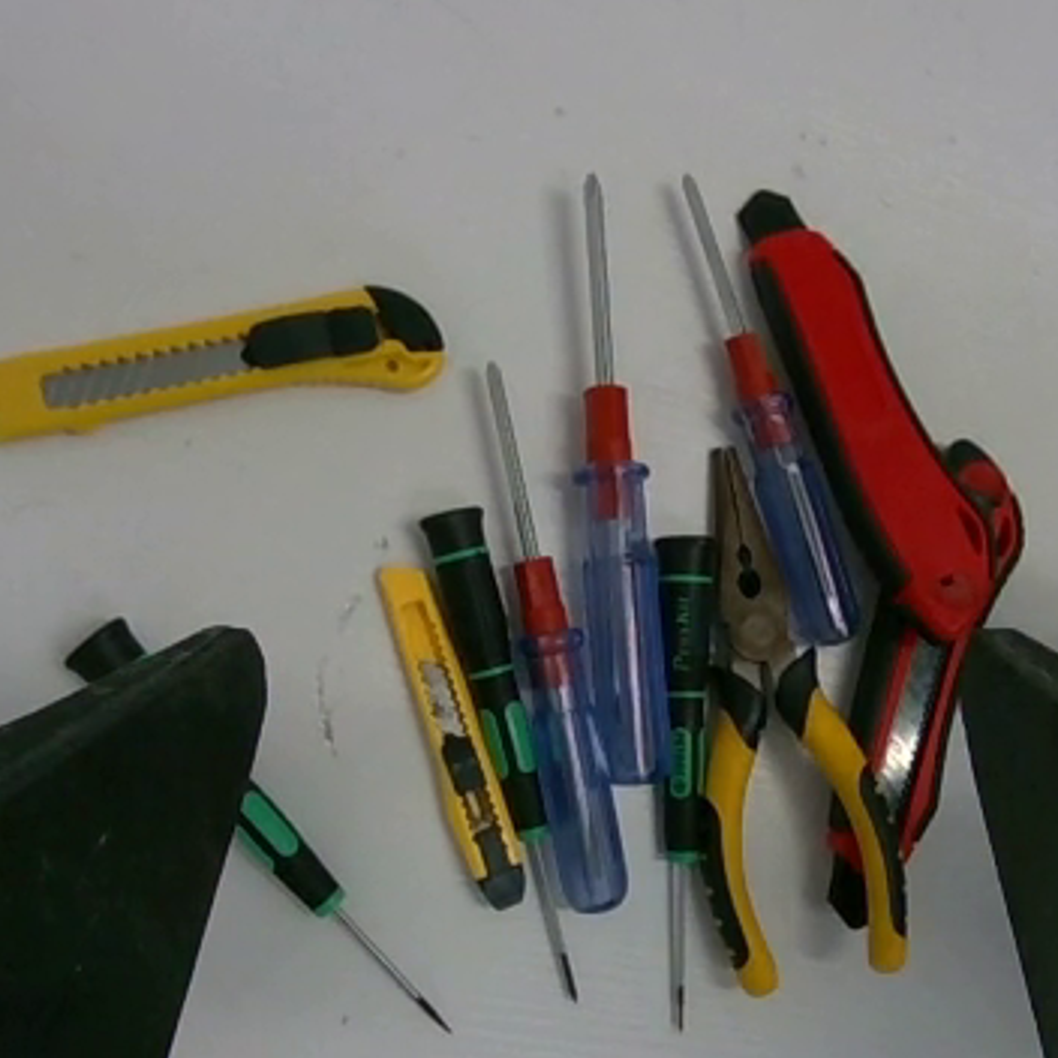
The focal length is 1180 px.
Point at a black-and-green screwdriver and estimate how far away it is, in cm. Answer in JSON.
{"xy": [109, 641], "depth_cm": 30.1}
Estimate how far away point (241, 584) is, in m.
0.326
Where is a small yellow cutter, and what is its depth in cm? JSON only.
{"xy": [362, 335], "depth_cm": 33.5}
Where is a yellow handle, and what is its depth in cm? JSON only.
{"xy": [737, 725], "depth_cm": 35.2}
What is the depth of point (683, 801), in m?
0.346
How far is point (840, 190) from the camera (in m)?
0.406
